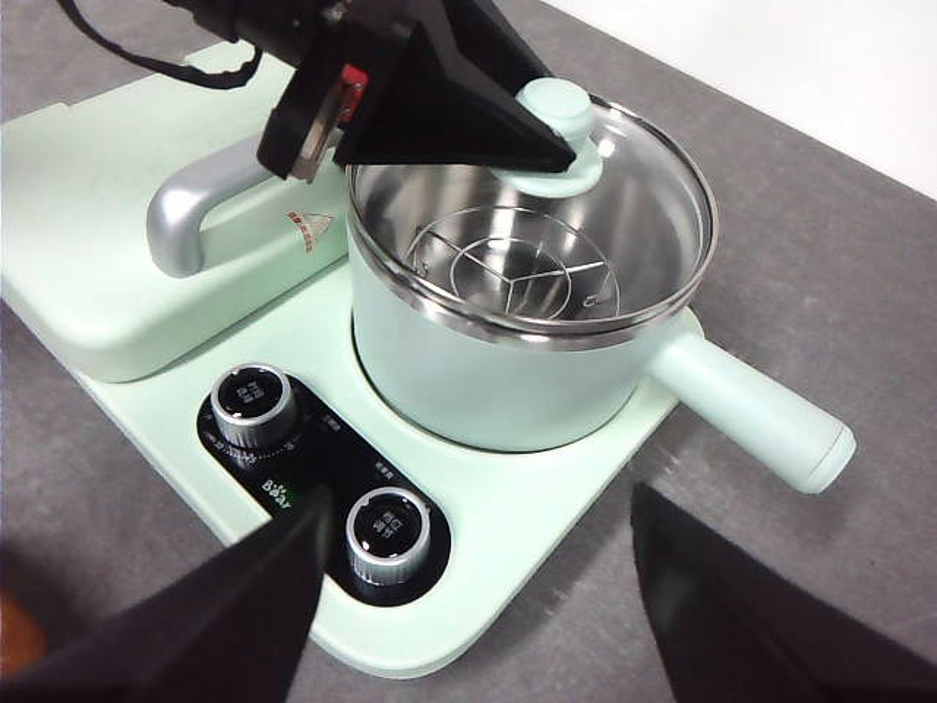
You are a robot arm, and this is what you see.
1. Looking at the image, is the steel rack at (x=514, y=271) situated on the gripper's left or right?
Right.
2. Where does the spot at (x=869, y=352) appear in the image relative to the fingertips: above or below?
Above.
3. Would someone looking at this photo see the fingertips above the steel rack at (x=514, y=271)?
No.
